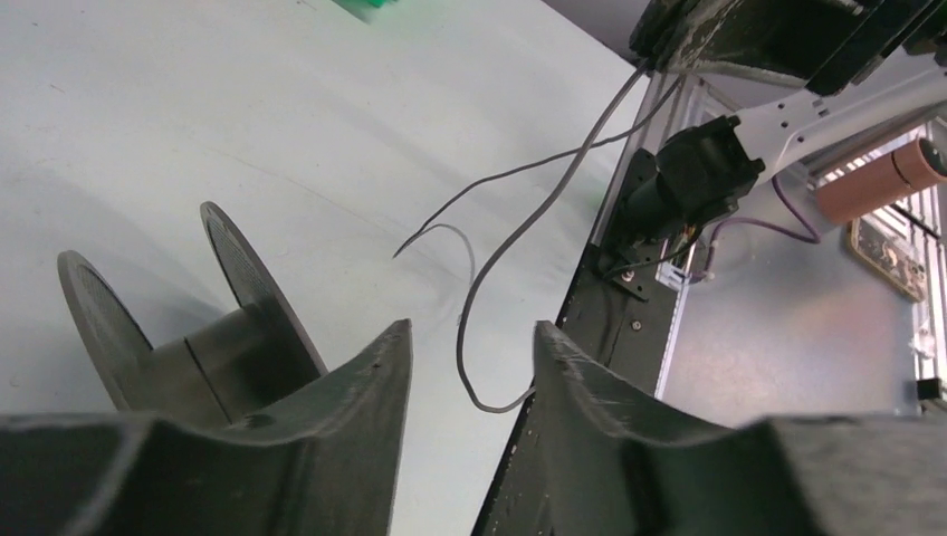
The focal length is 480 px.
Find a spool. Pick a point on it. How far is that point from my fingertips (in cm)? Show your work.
Where the fingertips would meet: at (471, 330), depth ≈ 14.9 cm
Spool: at (909, 170), depth ≈ 61.3 cm
Ahead = object depth - fingertip depth = 61.3 - 14.9 = 46.4 cm
Right of the fingertips ≈ 55.9 cm
Down from the fingertips ≈ -14.6 cm
Distance = √(ahead² + right² + down²) = √(46.4² + 55.9² + (-14.6)²) = 74.1 cm
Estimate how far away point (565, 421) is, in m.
0.094
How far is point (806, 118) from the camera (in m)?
0.409
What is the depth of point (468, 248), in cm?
46.8
